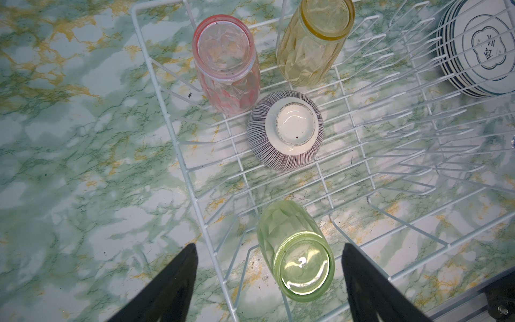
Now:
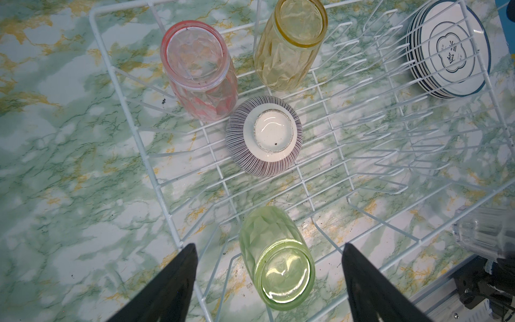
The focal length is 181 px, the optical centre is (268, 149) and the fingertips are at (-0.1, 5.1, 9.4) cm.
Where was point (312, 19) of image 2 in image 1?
[337, 13]
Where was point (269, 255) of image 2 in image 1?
[289, 246]
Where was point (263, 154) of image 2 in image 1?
[284, 147]
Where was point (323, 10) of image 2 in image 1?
[350, 3]
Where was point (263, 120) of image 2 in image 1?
[285, 113]
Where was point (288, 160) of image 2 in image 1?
[308, 154]
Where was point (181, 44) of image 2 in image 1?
[209, 39]
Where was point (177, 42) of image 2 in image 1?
[206, 37]
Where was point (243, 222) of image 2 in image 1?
[261, 214]
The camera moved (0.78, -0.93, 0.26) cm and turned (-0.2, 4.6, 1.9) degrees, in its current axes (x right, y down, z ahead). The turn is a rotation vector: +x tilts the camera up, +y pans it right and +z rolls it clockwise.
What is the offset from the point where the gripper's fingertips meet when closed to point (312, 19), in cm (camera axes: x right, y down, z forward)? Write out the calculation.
In image 1: (337, 13)
Lens distortion: small
Without the rotation = (337, 13) rotated by (0.2, -4.6, -1.9) degrees = (317, 14)
Disparity in x = 317 - 312 = 5 px, too small to triangulate
Depth: about 19.8 cm
Right of the camera: about 4.7 cm
Down from the camera: about -13.3 cm
Offset = (right, down, depth) - fingertips = (4.7, -13.3, 19.8) - (-0.1, 5.1, 9.4) = (4.8, -18.4, 10.4) cm
Between the fingers? no
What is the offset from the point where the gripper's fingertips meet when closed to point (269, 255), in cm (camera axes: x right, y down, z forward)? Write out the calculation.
In image 1: (289, 246)
Lens distortion: small
Without the rotation = (289, 246) rotated by (0.2, -4.6, -1.9) degrees = (278, 244)
Disparity in y = 244 - 255 = -11 px
Pixels from centre = 244 - 149 = 95 px
Depth = (focal length * move down - pixels from centre * move ahead) / disparity = (181 * (-0.93) - 95 * 0.26) / (-11) = (-168.33 - 24.7) / (-11) = -193.03 / (-11) = 17.5 cm
Right of the camera: about 0.1 cm
Down from the camera: about 9.7 cm
Offset = (right, down, depth) - fingertips = (0.1, 9.7, 17.5) - (-0.1, 5.1, 9.4) = (0.2, 4.6, 8.1) cm
Between the fingers? no
